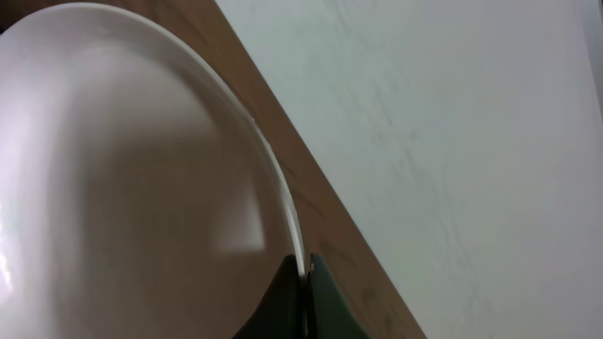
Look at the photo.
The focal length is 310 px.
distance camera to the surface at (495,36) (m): 0.336
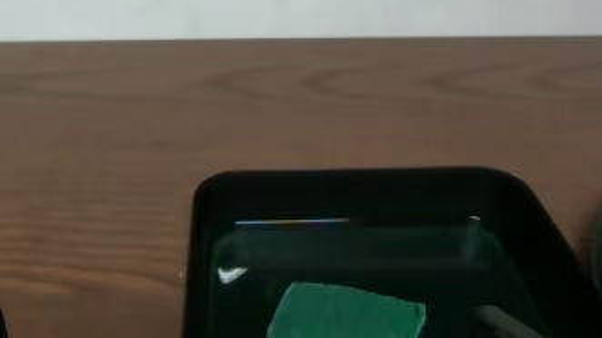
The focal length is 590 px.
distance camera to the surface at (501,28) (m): 0.611
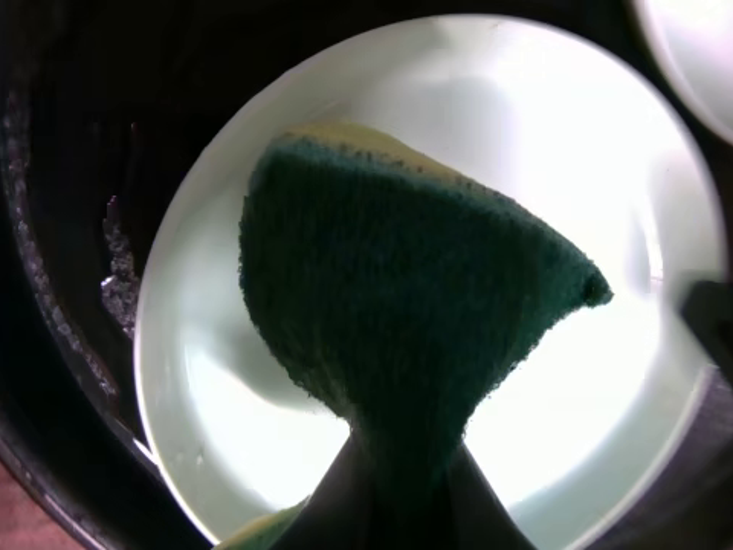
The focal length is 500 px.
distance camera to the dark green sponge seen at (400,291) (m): 0.074
